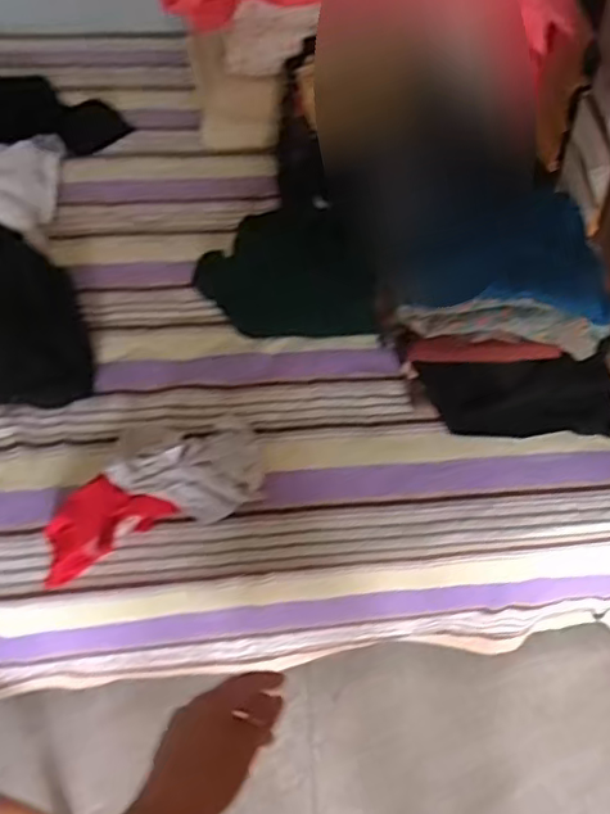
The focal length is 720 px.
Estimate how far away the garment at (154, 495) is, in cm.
111.6
